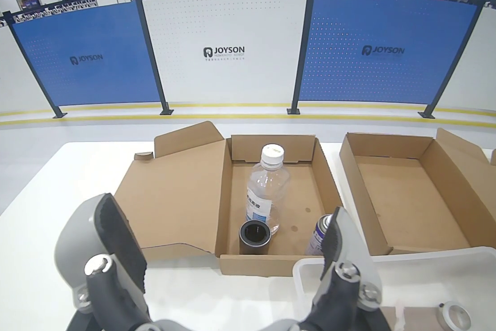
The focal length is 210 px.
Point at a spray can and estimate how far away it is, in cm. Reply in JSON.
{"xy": [314, 248], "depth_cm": 34.1}
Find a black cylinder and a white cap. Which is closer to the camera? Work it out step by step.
Black cylinder: at (254, 232), depth ≈ 35.2 cm
White cap: at (272, 153), depth ≈ 28.9 cm
Compare the depths: 28.9 < 35.2
Closer: white cap
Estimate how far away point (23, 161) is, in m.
2.046
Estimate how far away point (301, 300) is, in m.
0.250
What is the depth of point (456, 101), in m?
2.041
